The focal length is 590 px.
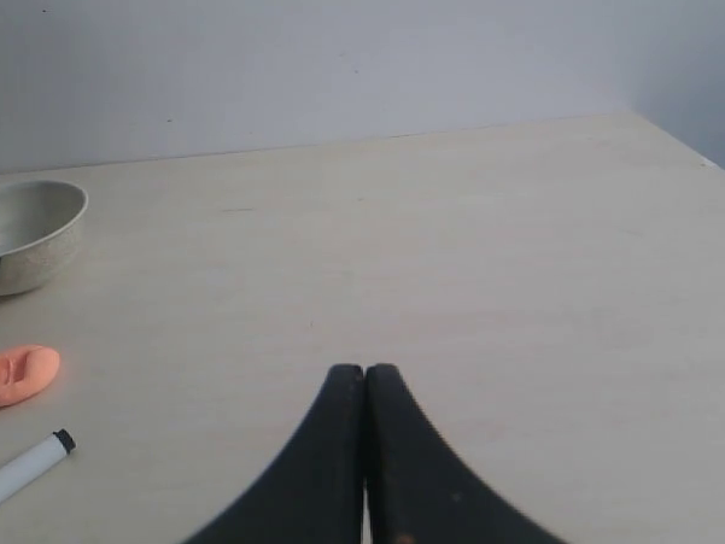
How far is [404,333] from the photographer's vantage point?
1.319 ft

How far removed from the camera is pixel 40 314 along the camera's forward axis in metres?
0.436

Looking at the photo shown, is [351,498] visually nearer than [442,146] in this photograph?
Yes

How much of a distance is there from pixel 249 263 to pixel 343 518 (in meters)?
0.422

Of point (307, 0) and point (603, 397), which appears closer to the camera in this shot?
point (603, 397)

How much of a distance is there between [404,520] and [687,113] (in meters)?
0.780

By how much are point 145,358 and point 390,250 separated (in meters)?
0.204

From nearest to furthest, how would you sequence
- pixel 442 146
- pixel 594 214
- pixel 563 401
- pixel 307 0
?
pixel 563 401
pixel 594 214
pixel 307 0
pixel 442 146

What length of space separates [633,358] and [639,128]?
1.285 feet

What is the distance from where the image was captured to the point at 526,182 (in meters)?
0.572

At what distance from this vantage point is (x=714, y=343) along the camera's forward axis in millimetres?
381

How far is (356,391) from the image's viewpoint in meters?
0.103

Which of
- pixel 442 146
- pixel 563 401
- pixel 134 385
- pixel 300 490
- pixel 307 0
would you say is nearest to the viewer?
pixel 300 490

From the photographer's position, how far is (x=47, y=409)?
1.185 feet

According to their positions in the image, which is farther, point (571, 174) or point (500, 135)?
point (500, 135)

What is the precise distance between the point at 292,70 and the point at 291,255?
238 mm

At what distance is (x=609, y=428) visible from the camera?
1.081 feet

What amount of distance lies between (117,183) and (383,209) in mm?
281

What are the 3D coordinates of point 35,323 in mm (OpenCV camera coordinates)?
(-233, 37, 429)

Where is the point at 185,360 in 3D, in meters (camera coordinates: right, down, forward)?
(-0.115, 0.057, 0.391)

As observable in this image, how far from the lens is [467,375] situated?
36.7 cm

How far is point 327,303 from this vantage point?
43.3 cm

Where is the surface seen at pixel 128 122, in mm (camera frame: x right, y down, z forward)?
(-251, -160, 632)
